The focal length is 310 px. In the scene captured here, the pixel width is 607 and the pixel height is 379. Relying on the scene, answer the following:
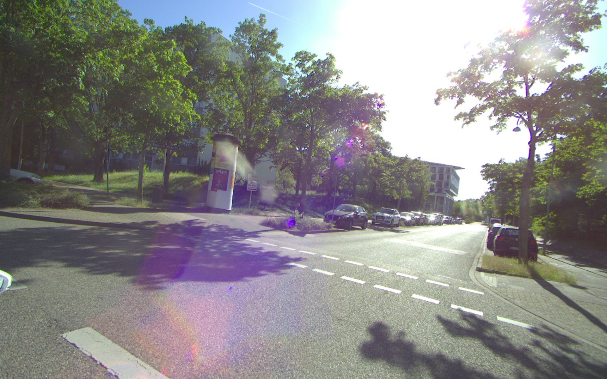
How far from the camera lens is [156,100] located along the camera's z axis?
13037 mm

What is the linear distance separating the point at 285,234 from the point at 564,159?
62.4ft

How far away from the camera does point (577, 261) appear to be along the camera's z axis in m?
15.8

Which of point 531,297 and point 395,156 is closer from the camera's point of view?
point 531,297

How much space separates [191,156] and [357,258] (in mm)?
45121

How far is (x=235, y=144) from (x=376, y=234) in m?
10.1

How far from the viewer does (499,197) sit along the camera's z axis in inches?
1181

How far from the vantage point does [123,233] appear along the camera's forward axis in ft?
28.2

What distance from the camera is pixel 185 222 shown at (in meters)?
11.9

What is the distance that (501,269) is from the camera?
9.94 metres

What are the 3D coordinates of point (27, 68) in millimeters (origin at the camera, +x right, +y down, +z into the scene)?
(-8952, -4045, 10078)

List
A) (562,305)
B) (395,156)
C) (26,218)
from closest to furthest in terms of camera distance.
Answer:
(562,305) → (26,218) → (395,156)

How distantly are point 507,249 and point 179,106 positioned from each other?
15646 millimetres

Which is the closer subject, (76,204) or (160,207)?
(76,204)

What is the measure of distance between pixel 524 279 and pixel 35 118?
25.8 metres

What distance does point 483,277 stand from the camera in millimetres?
8931

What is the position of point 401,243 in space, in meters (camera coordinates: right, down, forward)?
(4.83, 2.19, 15.51)

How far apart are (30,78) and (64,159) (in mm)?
67836

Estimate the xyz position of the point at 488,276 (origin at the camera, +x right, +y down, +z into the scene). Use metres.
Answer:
(5.42, 2.23, 9.20)

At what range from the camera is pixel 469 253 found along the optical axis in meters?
15.1

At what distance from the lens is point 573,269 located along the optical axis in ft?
41.0

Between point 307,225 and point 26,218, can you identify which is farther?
point 307,225

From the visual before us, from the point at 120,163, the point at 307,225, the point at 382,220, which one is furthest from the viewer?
the point at 120,163
